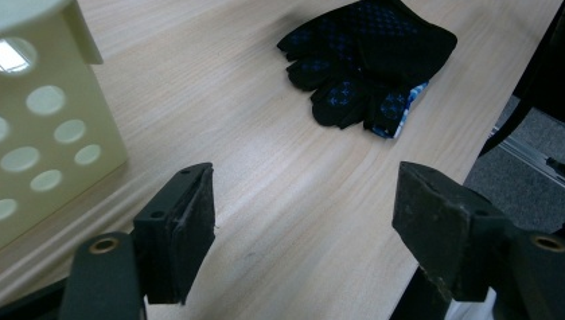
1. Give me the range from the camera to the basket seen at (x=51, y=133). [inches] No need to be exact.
Looks like 3 inches.
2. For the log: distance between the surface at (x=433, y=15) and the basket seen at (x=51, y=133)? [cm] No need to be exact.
It comes to 28 centimetres.
